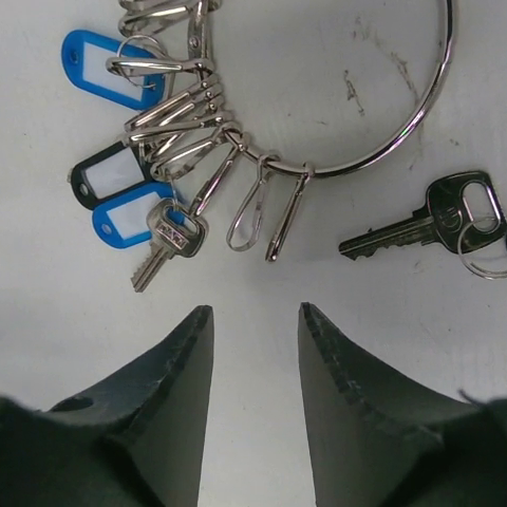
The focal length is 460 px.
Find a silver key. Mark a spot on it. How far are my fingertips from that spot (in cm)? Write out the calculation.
Where the fingertips would meet: at (255, 312), depth ≈ 14.9 cm
Silver key: at (434, 226), depth ≈ 14.3 cm
Ahead = object depth - fingertip depth = 14.3 - 14.9 = -0.6 cm
Right of the fingertips ≈ 5.6 cm
Down from the fingertips ≈ -2.7 cm
Total distance = √(ahead² + right² + down²) = √((-0.6)² + 5.6² + (-2.7)²) = 6.2 cm
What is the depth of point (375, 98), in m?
0.140
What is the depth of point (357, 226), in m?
0.155
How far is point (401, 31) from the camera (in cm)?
13.1
